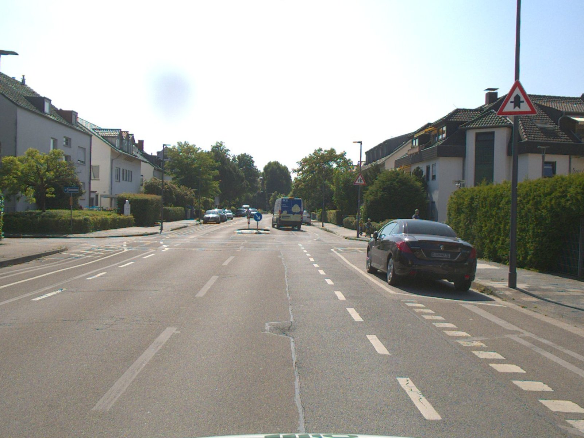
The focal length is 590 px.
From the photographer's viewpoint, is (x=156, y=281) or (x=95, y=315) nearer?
(x=95, y=315)

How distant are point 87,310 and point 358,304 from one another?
167 inches

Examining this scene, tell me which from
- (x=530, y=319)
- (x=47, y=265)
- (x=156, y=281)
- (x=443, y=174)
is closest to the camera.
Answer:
(x=530, y=319)

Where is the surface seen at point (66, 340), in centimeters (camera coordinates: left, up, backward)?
(254, -130, -658)

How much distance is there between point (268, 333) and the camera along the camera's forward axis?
7.23 metres

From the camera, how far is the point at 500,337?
7.52 metres

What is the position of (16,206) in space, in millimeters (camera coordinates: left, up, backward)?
(17885, 793, -37889)

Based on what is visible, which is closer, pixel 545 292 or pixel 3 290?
pixel 3 290

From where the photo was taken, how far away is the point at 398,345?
6.77 m

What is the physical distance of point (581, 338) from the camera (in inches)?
311

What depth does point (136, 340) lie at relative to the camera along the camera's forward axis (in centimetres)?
651

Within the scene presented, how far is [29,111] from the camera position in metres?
39.5

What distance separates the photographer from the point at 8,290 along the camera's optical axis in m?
10.9

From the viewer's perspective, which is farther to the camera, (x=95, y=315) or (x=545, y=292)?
(x=545, y=292)

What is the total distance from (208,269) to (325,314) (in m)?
6.61

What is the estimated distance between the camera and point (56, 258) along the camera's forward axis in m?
18.3

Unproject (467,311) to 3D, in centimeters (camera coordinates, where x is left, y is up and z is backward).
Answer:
(-279, -141, -945)

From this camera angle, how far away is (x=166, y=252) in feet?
68.5

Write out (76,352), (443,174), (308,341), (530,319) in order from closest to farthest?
(76,352) → (308,341) → (530,319) → (443,174)

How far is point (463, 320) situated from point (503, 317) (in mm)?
984

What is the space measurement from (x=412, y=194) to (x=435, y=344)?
38.2 meters

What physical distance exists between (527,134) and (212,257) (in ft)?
100

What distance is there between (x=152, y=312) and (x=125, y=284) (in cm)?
332
